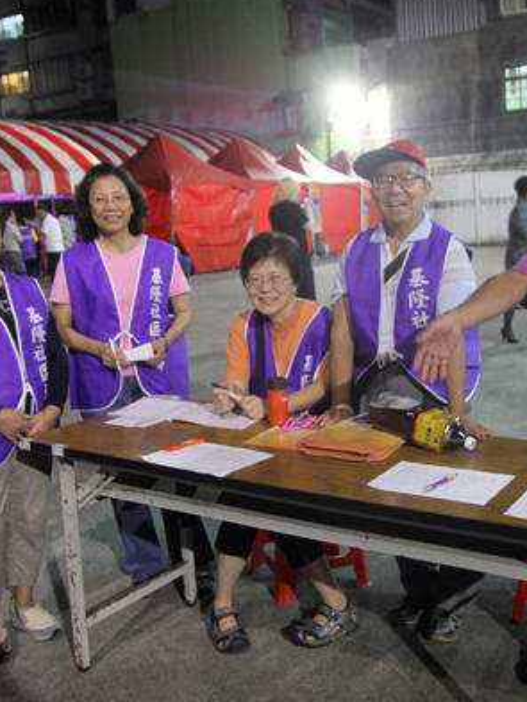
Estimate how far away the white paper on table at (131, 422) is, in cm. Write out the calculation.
Opposite edges: (106, 421), (160, 423)
Actual size across the view ~ 21.3 cm
Size in pixels = sqrt((160 - 106)**2 + (423 - 421)**2) = 54 px
Focal length ~ 700 px
Distance from the camera = focal length * actual size / size in pixels = 700 * 21.3 / 54 = 276.1 cm
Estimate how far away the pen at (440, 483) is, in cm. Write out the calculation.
Opposite edges: (423, 491), (456, 473)
Actual size across the view ~ 10.9 cm
Size in pixels = sqrt((456 - 423)**2 + (491 - 473)**2) = 38 px
Distance from the camera = focal length * actual size / size in pixels = 700 * 10.9 / 38 = 200.8 cm
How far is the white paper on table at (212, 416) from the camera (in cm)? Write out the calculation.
Opposite edges: (178, 410), (254, 423)
Actual size across the view ~ 30.5 cm
Size in pixels = sqrt((254 - 178)**2 + (423 - 410)**2) = 77 px
Distance from the camera = focal length * actual size / size in pixels = 700 * 30.5 / 77 = 277.3 cm
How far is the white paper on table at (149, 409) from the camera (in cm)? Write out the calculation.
Opposite edges: (108, 415), (181, 399)
Actual size across the view ~ 31.2 cm
Size in pixels = sqrt((181 - 108)**2 + (415 - 399)**2) = 75 px
Distance from the camera = focal length * actual size / size in pixels = 700 * 31.2 / 75 = 291.2 cm
